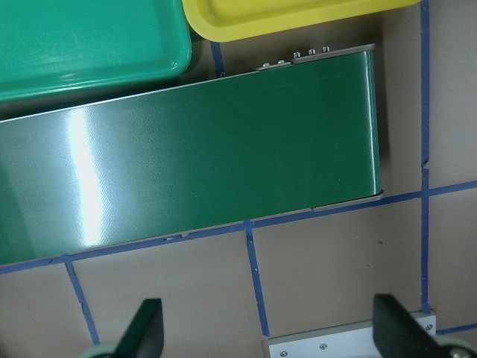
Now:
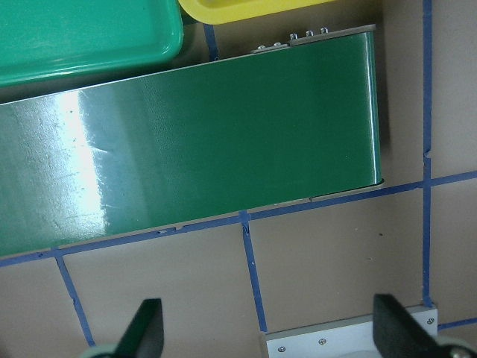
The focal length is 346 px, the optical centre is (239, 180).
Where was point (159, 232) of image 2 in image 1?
[165, 239]
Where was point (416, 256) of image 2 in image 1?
[414, 263]
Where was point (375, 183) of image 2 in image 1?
[374, 193]
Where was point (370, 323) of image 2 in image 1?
[370, 328]
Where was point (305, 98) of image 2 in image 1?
[307, 114]
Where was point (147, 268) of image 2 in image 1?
[154, 274]
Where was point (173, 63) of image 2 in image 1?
[180, 79]
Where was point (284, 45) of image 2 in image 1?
[287, 63]
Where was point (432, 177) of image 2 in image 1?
[430, 187]
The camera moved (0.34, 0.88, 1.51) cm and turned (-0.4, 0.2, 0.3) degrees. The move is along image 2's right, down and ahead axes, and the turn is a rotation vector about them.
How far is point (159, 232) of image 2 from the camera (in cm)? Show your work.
In image 1: (165, 239)
Lens distortion: small
Corrected for the turn = (165, 239) rotated by (0.4, -0.2, -0.3) degrees = (164, 237)
Parallax in x = 164 - 159 = 5 px, too small to triangulate
Depth ~ 44.2 cm
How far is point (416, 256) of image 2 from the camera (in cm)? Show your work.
In image 1: (414, 263)
Lens distortion: small
Corrected for the turn = (414, 263) rotated by (0.4, -0.2, -0.3) degrees = (413, 259)
Parallax in x = 413 - 416 = -3 px, too small to triangulate
Depth ~ 47.7 cm
